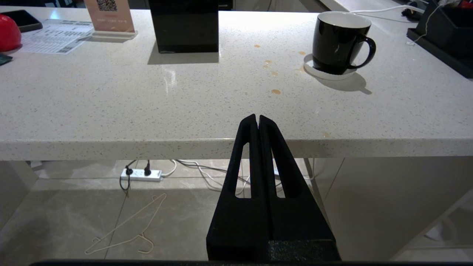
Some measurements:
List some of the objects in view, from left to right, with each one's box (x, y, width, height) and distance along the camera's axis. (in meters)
1. black smartphone: [1, 10, 42, 23]; 0.632 m
2. white paper receipt: [19, 19, 74, 36]; 0.596 m
3. white power strip: [120, 168, 44, 14]; 1.301 m
4. black box: [149, 0, 69, 53]; 0.499 m
5. white coaster: [304, 54, 52, 27]; 0.485 m
6. black mug: [313, 11, 63, 64]; 0.419 m
7. black tray: [407, 28, 66, 50]; 0.487 m
8. black box: [415, 0, 58, 58]; 0.520 m

